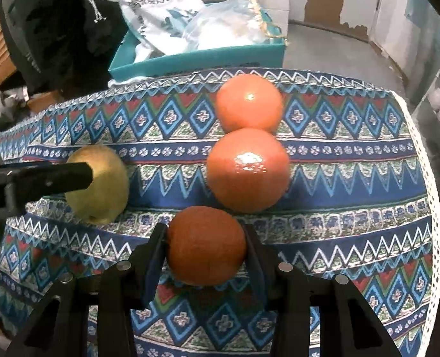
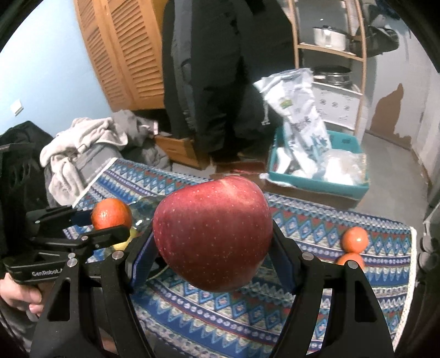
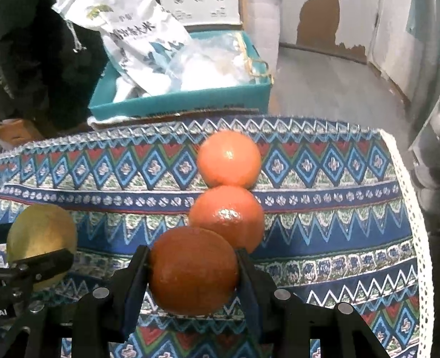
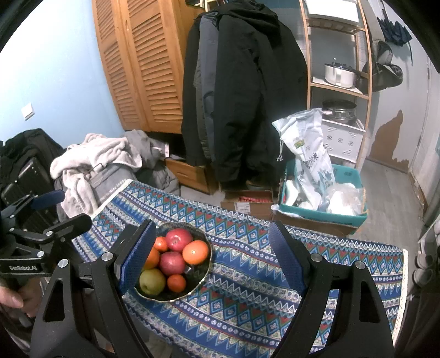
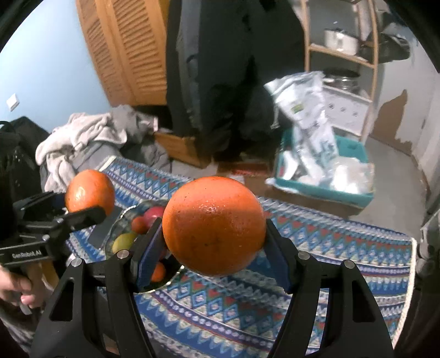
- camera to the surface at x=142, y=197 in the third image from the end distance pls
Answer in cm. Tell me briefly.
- The surface at x=142, y=197 in the third image from the end sits about 24 cm away.
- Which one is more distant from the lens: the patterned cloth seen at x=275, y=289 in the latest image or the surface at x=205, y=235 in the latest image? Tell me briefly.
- The patterned cloth seen at x=275, y=289 in the latest image is more distant.
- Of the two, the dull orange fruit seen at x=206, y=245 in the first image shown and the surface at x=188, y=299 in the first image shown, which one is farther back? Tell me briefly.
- The surface at x=188, y=299 in the first image shown is the farther one.
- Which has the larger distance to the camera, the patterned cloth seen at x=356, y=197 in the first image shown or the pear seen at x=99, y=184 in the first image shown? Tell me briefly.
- The patterned cloth is further away.
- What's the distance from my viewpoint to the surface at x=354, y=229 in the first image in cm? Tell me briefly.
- Close to 15 cm.
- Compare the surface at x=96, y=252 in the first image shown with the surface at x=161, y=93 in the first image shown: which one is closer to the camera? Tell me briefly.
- The surface at x=96, y=252 in the first image shown is closer.
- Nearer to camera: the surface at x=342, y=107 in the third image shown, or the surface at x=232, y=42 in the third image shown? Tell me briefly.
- Going with the surface at x=232, y=42 in the third image shown.
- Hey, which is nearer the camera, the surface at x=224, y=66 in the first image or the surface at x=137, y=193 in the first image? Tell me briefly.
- The nearer one is the surface at x=137, y=193 in the first image.
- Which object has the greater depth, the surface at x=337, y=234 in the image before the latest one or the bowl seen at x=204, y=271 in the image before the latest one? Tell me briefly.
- It would be the surface at x=337, y=234 in the image before the latest one.
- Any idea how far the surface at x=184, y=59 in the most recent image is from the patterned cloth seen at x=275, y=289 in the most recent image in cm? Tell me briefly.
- My estimate is 69 cm.
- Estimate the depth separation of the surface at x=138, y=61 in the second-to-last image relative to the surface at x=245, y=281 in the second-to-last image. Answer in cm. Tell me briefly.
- 36 cm more distance.
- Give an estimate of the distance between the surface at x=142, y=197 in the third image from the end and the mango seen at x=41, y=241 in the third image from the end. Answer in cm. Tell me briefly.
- Around 13 cm.
